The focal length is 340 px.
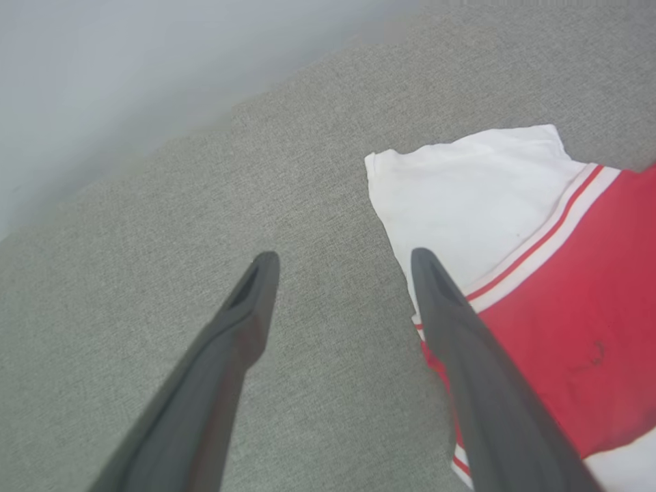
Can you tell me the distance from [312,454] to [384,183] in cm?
18.3

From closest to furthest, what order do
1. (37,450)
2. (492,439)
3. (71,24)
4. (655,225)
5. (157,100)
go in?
1. (492,439)
2. (655,225)
3. (37,450)
4. (71,24)
5. (157,100)

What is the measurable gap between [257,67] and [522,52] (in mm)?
325

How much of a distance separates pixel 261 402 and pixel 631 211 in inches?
10.82

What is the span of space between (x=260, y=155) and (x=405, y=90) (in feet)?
0.429

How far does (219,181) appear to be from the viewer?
281 mm

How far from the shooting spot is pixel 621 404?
17.7cm

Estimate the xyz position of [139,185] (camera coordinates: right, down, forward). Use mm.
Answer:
(-163, -53, 303)

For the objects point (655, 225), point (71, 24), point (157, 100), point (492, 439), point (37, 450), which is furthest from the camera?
point (157, 100)

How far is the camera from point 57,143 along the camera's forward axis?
0.438 metres

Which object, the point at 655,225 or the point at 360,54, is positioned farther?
the point at 360,54

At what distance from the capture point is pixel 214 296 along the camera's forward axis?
0.820 feet

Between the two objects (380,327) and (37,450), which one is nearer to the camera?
(380,327)

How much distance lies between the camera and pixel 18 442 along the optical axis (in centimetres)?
26.3

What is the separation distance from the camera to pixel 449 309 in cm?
8.0

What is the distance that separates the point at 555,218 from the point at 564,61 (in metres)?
0.137

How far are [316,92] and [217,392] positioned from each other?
0.274m

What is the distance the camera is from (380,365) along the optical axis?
0.694 feet

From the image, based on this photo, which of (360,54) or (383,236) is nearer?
(383,236)

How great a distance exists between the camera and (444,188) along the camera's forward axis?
8.96 inches

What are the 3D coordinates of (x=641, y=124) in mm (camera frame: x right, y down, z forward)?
(226, -88, 210)

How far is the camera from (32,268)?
1.004ft

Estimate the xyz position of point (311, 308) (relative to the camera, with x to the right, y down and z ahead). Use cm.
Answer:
(-1.0, 4.2, 23.0)
